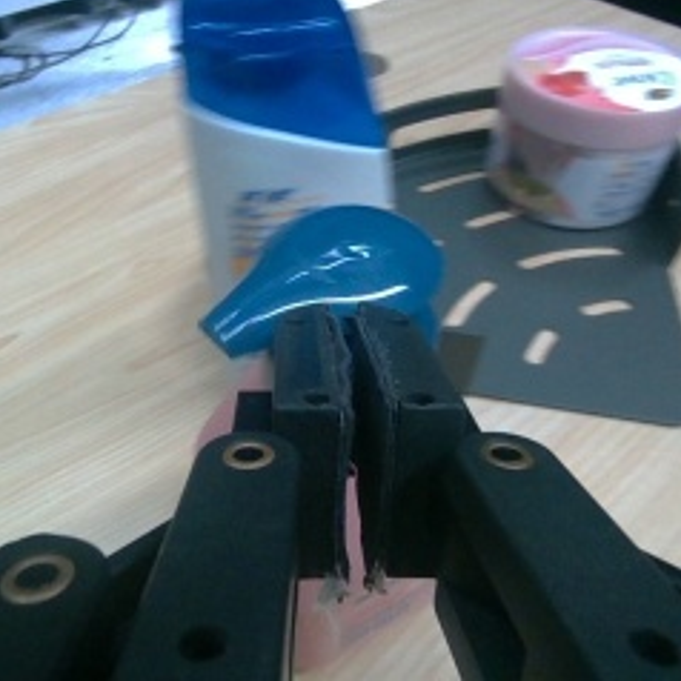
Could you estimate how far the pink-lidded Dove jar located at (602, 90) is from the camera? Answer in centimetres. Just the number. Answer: 30.2
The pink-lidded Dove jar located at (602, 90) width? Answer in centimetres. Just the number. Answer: 8.5
